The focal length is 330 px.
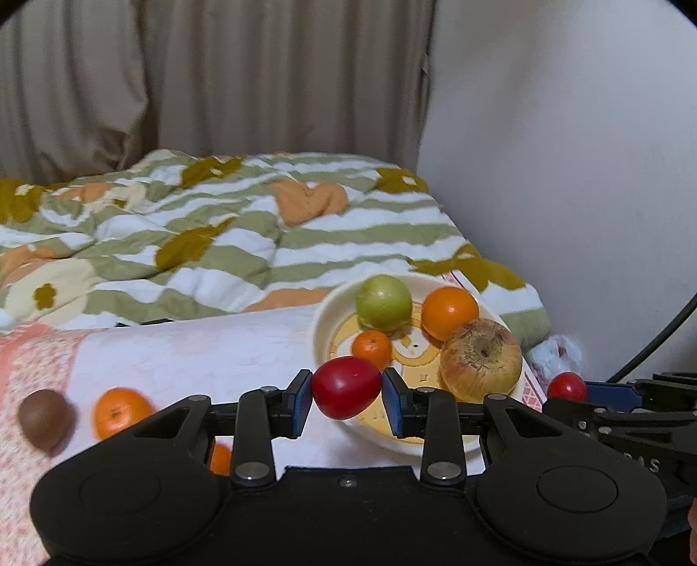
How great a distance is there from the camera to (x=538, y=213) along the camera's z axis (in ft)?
2.385

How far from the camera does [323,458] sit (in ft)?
0.753

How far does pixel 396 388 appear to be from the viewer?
124 millimetres

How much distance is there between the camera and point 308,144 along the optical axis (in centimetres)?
127.0

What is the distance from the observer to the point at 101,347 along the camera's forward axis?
0.268 meters

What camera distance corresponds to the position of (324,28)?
89.6 cm

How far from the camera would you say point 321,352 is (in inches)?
11.03

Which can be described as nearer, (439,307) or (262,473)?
(262,473)

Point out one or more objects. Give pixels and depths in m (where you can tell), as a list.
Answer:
- cream plate [320,321]: 0.288 m
- brown kiwi-like fruit [43,418]
- red oval fruit [344,381]: 0.137 m

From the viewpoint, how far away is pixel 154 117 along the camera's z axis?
95.2cm

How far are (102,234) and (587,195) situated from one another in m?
1.219

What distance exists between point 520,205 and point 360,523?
0.929m

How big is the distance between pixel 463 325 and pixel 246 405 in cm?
21.1

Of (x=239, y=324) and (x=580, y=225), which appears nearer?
(x=239, y=324)

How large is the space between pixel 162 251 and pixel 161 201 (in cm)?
33.7

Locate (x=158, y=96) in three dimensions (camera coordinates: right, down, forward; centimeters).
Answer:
(-72.3, -78.9, 89.5)

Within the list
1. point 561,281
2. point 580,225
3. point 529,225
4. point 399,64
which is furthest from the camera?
point 399,64

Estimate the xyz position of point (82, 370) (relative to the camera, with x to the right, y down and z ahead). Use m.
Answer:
(-0.270, 0.068, 0.243)
